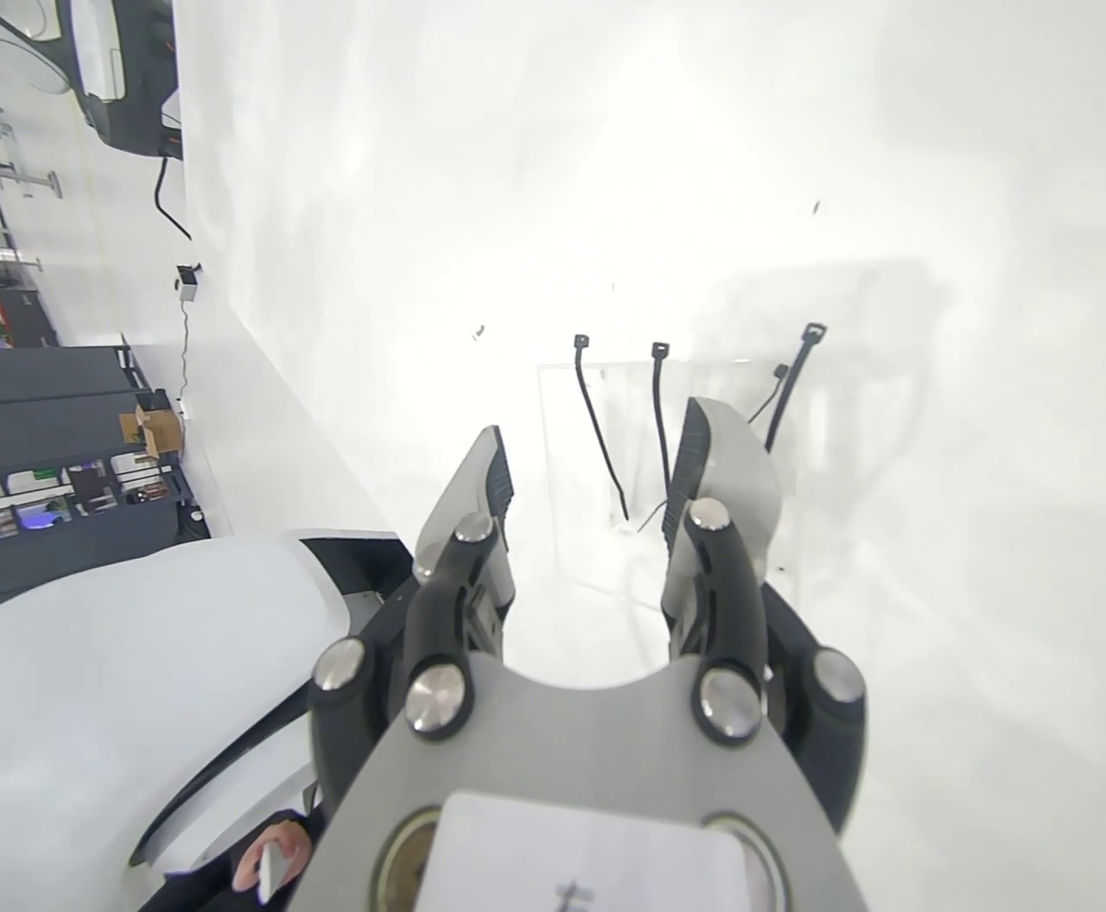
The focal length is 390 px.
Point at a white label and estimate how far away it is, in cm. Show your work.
Pixel: (501, 853)
Edge pixels: (431, 851), (741, 851)
Apparent size = 741 − 431 = 310 px
True size ≈ 3.5 cm
Depth = focal length × true size / apparent size = 390 × 3.5 / 310 = 4.4 cm
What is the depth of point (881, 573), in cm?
13.4
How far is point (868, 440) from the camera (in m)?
0.13
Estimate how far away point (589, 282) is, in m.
0.18
